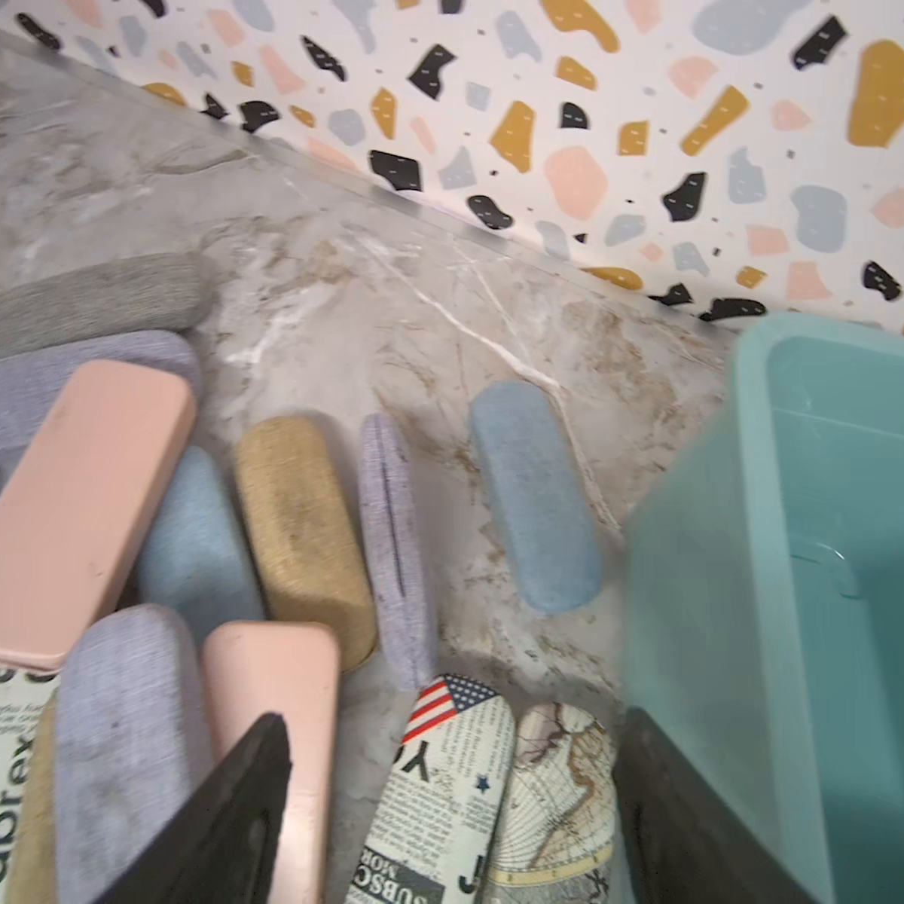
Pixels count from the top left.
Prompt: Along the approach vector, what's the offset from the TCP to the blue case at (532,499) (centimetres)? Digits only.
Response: 22.0

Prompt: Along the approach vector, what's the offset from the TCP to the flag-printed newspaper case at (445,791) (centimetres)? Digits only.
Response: 9.8

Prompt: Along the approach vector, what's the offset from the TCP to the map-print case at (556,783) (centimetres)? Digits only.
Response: 10.5

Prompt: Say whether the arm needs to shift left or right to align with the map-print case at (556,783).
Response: right

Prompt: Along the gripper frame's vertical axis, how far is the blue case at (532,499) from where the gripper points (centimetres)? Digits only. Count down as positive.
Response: 8.7

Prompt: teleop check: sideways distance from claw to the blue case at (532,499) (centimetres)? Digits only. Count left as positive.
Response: -4.9

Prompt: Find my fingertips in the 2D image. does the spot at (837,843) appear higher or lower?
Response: lower

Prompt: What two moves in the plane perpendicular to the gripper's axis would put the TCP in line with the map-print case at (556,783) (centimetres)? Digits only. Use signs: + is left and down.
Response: -5.3, 17.9

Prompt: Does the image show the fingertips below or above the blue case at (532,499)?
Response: below

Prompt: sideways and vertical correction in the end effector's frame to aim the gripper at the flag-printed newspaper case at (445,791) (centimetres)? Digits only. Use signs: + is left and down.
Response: 0.6, 17.6

